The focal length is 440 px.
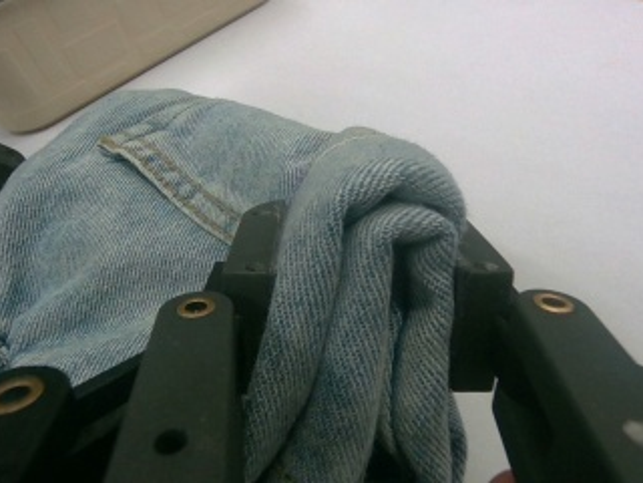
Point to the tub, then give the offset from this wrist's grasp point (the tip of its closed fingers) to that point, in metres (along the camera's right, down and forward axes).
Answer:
[63, 55], offset (-0.172, -0.125, 0.161)

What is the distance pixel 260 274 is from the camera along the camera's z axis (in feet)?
0.25

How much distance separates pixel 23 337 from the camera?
0.350ft

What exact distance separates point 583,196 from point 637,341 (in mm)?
69

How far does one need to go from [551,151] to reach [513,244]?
6.3cm

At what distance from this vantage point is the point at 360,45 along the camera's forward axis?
0.31m

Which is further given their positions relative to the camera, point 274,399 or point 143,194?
point 143,194

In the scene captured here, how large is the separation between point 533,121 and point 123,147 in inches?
7.70

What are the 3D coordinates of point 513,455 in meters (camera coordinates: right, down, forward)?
(0.031, 0.035, 0.071)

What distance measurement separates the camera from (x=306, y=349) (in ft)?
0.24

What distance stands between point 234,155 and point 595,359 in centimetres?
10.6

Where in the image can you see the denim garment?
[93,232]

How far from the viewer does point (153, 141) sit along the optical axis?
146mm

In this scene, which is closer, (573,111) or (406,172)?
(406,172)

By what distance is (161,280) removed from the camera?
4.60 inches

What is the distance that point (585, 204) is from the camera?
186 millimetres

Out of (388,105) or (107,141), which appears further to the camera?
(388,105)

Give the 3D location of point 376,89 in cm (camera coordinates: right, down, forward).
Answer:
(3.4, -9.3, 26.6)

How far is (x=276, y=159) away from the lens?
0.403ft
